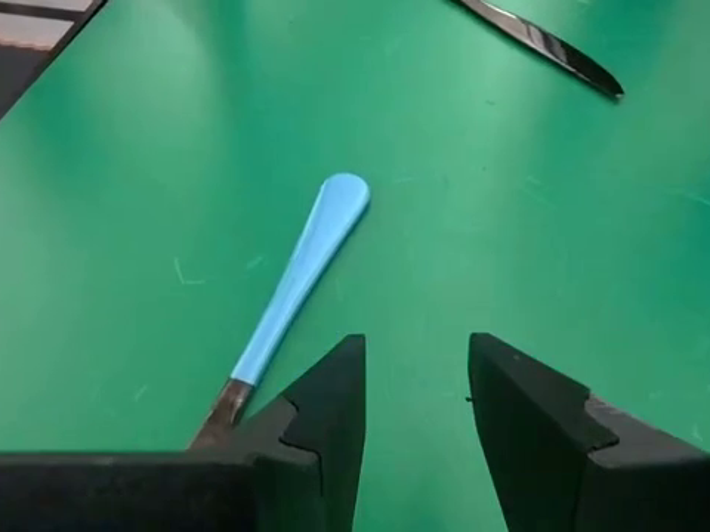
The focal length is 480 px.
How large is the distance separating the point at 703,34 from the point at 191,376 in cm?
33.2

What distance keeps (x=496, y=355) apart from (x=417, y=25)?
0.252m

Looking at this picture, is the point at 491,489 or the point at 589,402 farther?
the point at 491,489

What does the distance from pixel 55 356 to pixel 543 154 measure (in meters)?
0.223

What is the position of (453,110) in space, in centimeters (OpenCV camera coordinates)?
(5.0, -8.0, 24.4)

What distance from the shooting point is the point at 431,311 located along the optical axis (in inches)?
7.24

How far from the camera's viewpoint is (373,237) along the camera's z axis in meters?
0.203

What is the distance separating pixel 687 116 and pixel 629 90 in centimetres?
3.1

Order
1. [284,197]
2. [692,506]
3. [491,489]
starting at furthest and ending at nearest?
[284,197], [491,489], [692,506]

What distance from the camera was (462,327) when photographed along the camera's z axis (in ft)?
0.590

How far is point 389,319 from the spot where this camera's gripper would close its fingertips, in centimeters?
7.4

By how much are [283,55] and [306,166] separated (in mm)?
88

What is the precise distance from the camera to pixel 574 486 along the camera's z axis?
0.061 m

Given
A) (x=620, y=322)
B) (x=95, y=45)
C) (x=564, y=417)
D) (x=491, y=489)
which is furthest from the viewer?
(x=95, y=45)

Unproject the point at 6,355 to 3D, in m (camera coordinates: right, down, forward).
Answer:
(-0.128, 0.033, 0.180)

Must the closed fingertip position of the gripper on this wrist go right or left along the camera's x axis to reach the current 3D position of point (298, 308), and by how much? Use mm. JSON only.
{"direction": "left", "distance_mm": 36}

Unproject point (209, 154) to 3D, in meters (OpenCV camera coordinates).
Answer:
(-0.069, -0.053, 0.232)

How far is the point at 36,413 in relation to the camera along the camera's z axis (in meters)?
0.168

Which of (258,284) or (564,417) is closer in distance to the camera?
(564,417)

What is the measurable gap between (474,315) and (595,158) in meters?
0.106

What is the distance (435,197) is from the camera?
0.214 meters

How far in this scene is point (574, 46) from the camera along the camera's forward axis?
26.9 centimetres

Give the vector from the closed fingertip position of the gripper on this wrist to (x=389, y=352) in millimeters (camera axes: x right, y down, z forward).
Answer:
(-2, 13, 67)

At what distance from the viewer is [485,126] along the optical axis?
23.7cm

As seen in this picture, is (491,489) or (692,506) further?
(491,489)

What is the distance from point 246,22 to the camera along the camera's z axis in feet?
0.952

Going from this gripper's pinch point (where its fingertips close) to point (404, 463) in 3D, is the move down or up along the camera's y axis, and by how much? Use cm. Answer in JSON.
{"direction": "down", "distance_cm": 4.5}
